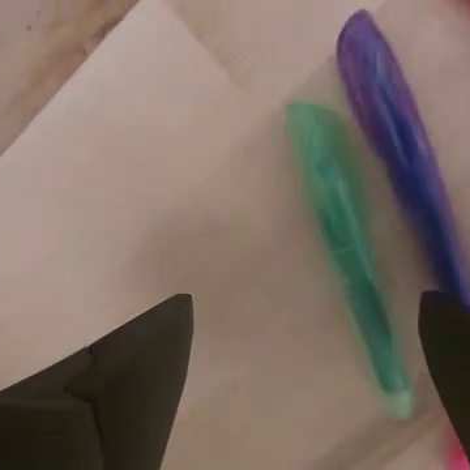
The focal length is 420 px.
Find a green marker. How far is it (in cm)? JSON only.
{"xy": [316, 124], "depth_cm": 11.2}
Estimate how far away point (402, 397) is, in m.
0.120
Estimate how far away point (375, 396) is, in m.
0.121
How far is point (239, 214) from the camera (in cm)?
11.8
